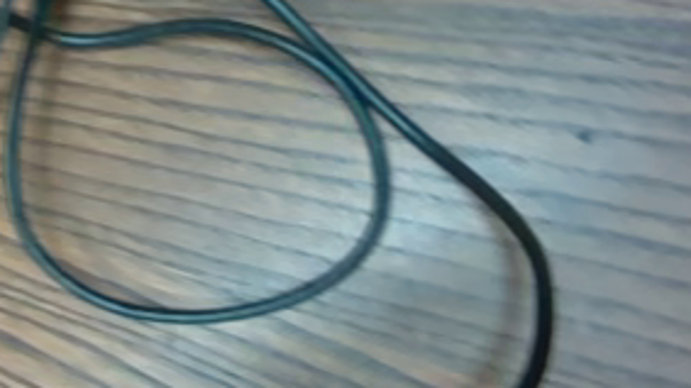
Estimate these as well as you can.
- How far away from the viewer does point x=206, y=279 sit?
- 25.3 centimetres
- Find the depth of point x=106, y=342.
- 25.3 centimetres
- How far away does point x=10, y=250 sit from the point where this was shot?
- 26.0 centimetres
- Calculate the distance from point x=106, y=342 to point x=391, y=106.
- 12.0 centimetres
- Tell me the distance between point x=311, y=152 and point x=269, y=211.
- 2.3 centimetres
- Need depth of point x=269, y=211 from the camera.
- 25.5 centimetres
